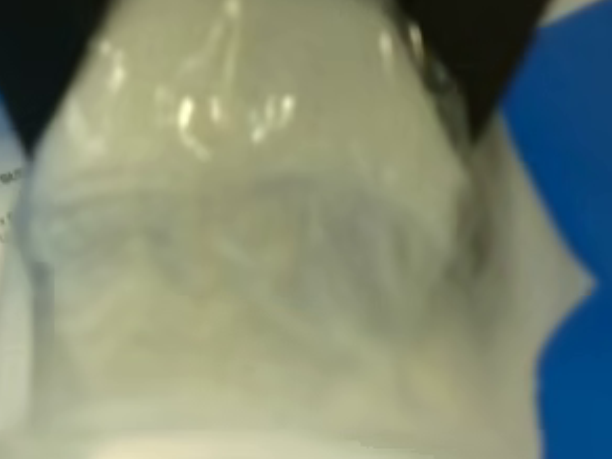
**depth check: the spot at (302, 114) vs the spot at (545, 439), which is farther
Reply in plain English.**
The farther one is the spot at (545, 439).

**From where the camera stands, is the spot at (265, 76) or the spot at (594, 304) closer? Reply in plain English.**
I'd say the spot at (265, 76).

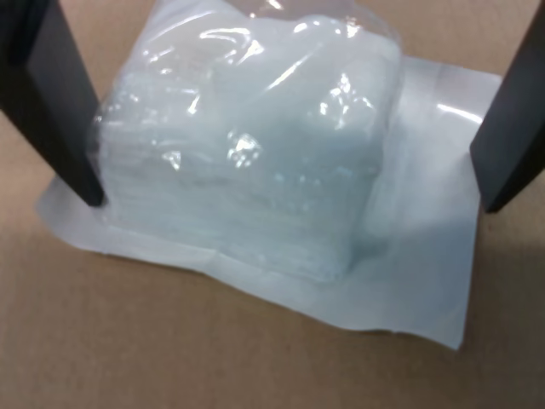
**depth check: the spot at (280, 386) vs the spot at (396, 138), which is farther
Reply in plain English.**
The farther one is the spot at (396, 138).

